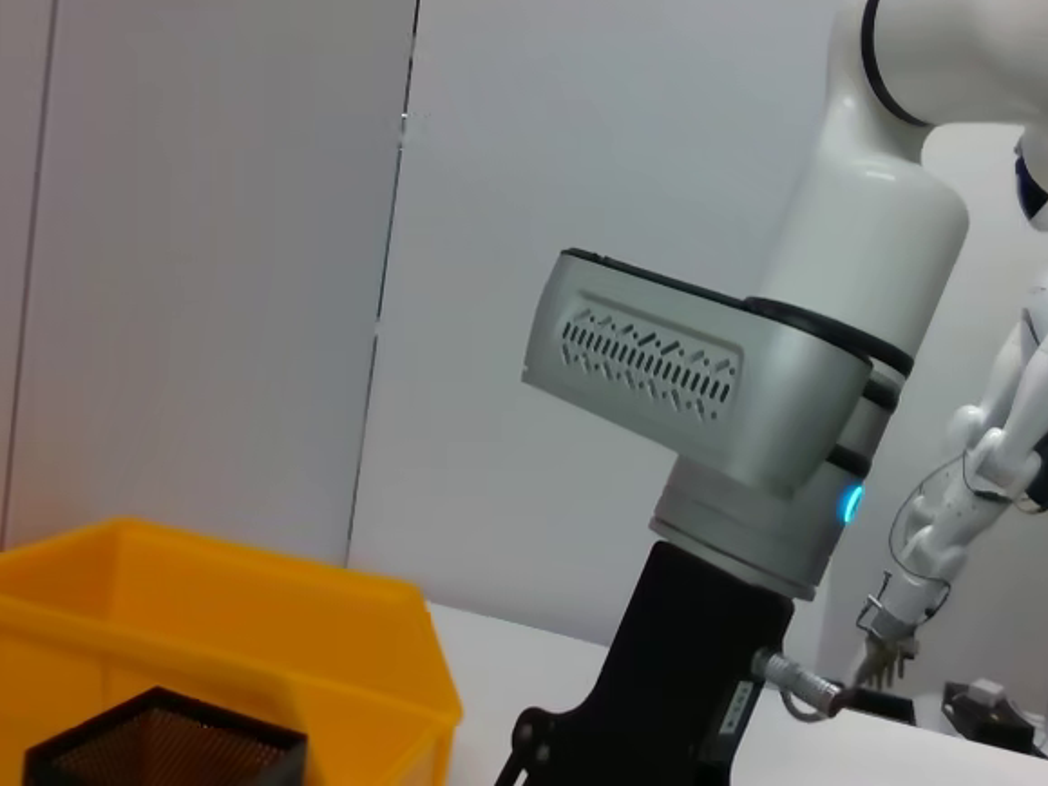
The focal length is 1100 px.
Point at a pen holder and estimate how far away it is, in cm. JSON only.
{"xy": [167, 741], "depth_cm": 44.2}
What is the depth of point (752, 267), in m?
0.884
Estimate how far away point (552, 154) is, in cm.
91.0
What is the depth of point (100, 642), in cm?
47.8
